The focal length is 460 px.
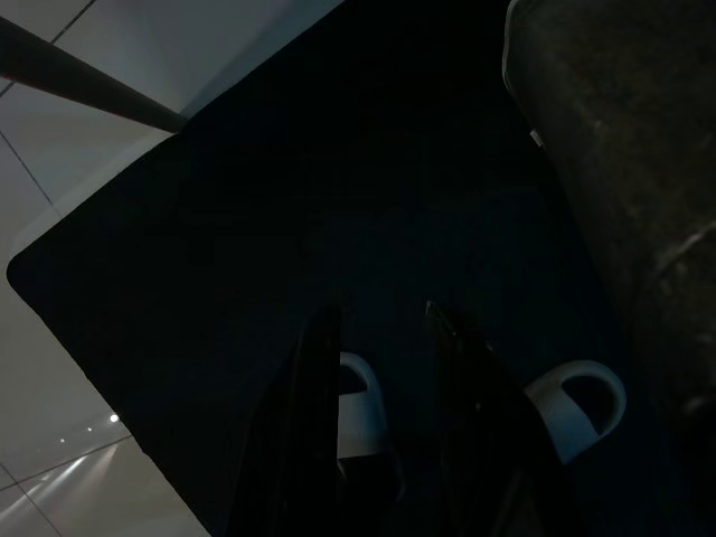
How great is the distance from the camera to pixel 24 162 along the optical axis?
568 mm

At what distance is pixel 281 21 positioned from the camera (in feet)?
1.465

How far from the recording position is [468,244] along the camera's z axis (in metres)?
0.472

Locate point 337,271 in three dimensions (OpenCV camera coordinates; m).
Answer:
(-0.028, 0.005, 0.512)

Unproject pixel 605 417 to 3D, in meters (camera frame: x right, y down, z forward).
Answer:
(0.249, 0.154, 0.462)

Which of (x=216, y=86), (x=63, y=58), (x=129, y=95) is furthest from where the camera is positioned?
(x=216, y=86)

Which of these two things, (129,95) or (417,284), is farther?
(417,284)

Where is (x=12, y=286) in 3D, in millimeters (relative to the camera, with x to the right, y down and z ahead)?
(-474, 27, 616)

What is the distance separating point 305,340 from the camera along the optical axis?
8.5 cm

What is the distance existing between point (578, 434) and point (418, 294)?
0.704 ft

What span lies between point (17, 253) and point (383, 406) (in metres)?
0.521

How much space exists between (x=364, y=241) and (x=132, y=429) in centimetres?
43.4

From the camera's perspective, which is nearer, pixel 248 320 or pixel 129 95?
pixel 129 95

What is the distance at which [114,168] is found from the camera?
1.770 feet

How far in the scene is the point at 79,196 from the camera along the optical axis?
563 millimetres

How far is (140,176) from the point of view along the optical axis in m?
0.535

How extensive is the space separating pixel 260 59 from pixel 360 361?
337 millimetres

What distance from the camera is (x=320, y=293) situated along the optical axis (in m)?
0.521

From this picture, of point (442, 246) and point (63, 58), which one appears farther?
point (442, 246)

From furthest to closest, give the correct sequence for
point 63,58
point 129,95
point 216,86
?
point 216,86 → point 129,95 → point 63,58

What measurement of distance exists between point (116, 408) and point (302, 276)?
350 millimetres

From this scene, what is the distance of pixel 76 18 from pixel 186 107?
5.83 inches

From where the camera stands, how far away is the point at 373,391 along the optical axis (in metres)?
0.504
